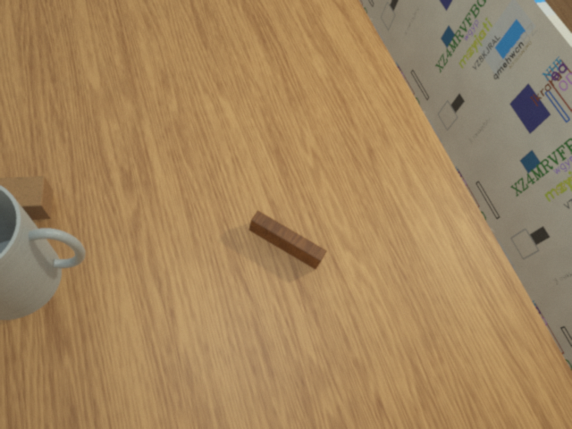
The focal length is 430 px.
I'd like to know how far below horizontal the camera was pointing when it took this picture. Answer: 61 deg
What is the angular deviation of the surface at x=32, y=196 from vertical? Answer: 90 deg
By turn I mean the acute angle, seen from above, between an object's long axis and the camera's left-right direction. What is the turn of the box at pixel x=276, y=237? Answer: 29 deg
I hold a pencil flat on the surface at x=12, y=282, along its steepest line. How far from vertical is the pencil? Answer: 0 deg
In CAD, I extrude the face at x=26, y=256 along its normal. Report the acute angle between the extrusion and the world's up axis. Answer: 90 deg
